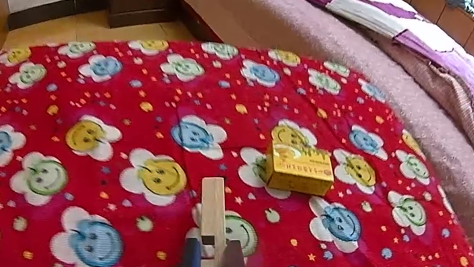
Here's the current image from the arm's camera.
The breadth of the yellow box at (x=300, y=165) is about 2.9 cm.
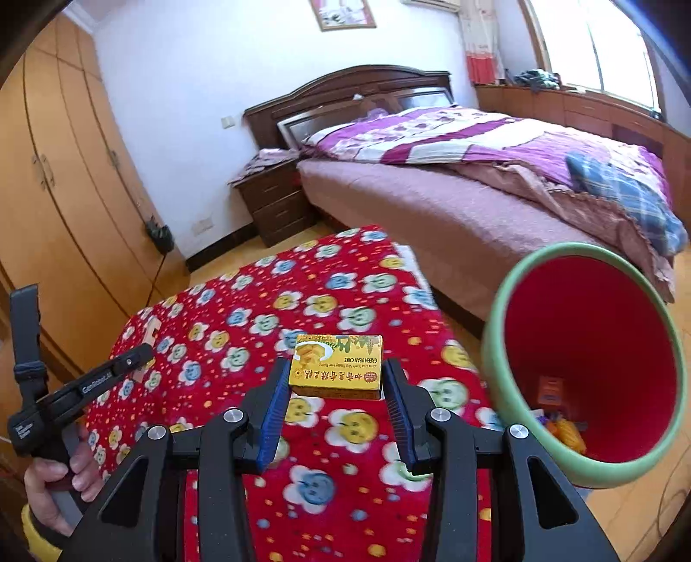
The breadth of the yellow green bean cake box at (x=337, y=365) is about 3.8 cm.
